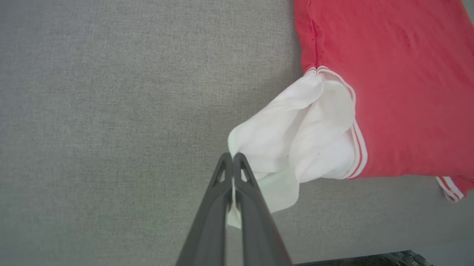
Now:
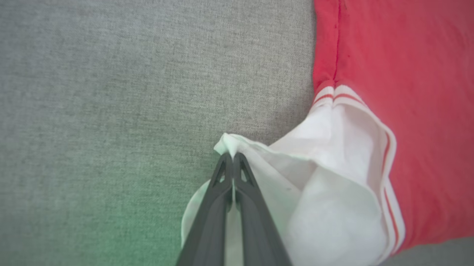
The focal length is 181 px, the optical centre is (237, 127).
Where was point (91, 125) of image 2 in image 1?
[172, 143]
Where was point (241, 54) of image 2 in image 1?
[249, 96]
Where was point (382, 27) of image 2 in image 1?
[342, 65]
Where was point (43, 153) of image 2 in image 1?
[149, 159]
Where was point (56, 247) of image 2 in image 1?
[158, 208]
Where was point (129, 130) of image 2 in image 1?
[192, 145]
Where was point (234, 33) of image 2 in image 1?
[244, 84]
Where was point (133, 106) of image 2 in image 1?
[192, 132]
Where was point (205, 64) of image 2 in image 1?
[229, 105]
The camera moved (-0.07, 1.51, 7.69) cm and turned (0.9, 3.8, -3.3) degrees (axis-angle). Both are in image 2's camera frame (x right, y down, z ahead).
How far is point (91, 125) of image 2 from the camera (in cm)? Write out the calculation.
Same point in image 1: (172, 143)
Lens distortion: small
With the camera's turn undone = (172, 143) rotated by (-0.9, -3.8, 3.3) degrees = (157, 142)
Shift in x = 157 - 91 = 66 px
Pixels from centre = 157 - 237 = -80 px
Depth = (focal length · move right - pixels from centre · move ahead) / shift = (181 · (-0.07) - (-80) · 7.69) / 66 = (-12.67 - (-615.2)) / 66 = 602.53 / 66 = 9.1 cm
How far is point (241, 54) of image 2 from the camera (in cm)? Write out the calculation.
Same point in image 1: (249, 96)
Lens distortion: small
With the camera's turn undone = (249, 96) rotated by (-0.9, -3.8, 3.3) degrees = (239, 99)
Shift in y = 99 - 54 = 45 px
Pixels from centre = 99 - 127 = -28 px
Depth = (focal length · move down - pixels from centre · move ahead) / shift = (181 · 1.51 - (-28) · 7.69) / 45 = (273.31 - (-215.32)) / 45 = 488.63 / 45 = 10.9 cm
